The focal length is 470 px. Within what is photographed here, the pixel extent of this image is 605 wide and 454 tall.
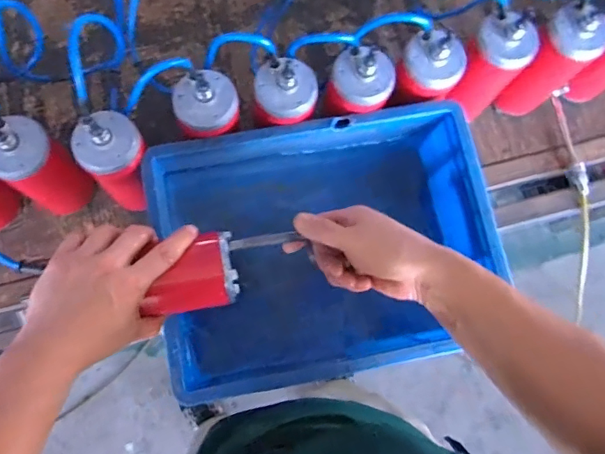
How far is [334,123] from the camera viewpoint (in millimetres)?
589

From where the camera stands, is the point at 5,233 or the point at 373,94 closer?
the point at 373,94

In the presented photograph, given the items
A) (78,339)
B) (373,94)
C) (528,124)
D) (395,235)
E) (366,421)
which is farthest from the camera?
(528,124)

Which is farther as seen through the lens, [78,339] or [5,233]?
[5,233]

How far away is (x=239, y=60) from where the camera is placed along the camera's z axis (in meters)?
0.737

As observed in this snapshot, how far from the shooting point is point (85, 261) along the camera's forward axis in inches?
16.38

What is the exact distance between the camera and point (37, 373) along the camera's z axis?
37.1 centimetres

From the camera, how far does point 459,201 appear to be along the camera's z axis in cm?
62.7

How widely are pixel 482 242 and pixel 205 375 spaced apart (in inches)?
14.51

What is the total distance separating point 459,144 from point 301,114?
0.202m

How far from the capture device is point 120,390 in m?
1.446

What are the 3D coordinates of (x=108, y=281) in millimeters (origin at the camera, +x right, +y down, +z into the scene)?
(-171, 48, 406)

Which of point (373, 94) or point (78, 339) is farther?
point (373, 94)

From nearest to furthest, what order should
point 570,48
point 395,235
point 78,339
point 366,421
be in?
point 78,339 → point 395,235 → point 366,421 → point 570,48

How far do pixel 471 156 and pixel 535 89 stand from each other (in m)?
0.247

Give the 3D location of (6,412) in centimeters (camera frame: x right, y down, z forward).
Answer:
(-22.7, 14.3, 34.9)

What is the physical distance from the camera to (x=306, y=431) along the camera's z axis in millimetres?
463

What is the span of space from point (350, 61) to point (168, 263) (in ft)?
1.050

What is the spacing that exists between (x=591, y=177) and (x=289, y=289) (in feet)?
1.586

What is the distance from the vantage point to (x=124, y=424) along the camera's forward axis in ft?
4.305

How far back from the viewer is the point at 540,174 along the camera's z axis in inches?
29.55

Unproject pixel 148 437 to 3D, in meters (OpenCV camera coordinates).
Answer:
(-0.433, 0.592, 1.305)

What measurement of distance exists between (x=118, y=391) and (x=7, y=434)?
3.983 ft
